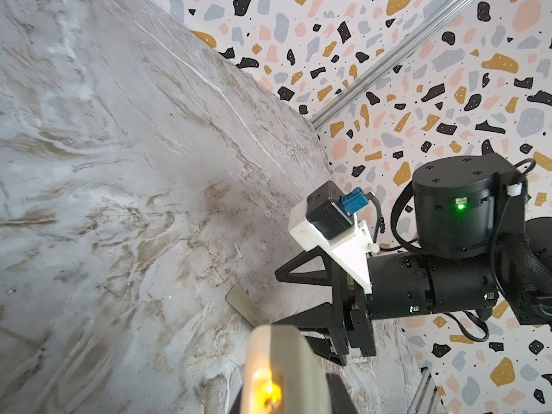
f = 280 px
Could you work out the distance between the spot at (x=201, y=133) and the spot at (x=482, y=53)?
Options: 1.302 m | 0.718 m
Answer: 0.718 m
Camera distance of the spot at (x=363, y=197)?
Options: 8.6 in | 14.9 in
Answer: 8.6 in
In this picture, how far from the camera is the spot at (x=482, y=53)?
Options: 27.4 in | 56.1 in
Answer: 27.4 in
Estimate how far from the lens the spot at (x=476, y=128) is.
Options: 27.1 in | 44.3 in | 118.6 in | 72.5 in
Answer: 27.1 in
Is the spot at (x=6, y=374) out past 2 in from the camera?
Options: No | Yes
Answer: Yes
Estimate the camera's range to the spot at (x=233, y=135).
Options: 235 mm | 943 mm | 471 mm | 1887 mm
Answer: 471 mm
